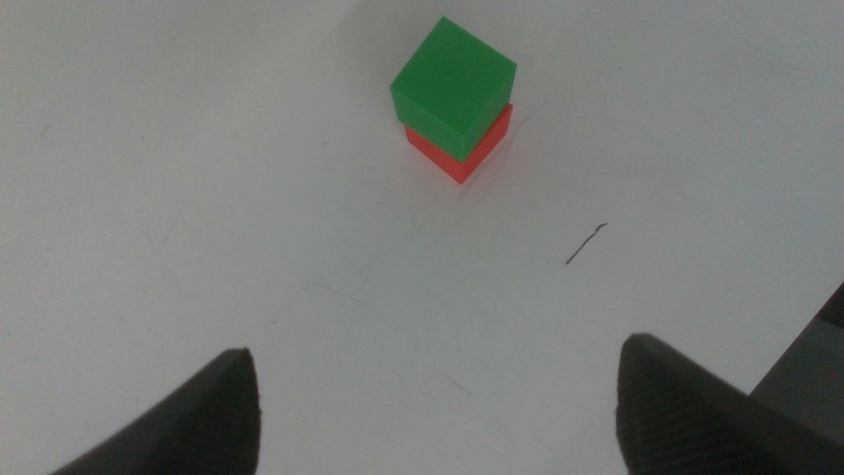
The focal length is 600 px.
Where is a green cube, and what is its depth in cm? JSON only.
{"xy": [452, 85], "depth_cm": 31.0}
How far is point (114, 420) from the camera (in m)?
0.404
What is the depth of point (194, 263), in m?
0.418
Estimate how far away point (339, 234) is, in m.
0.413
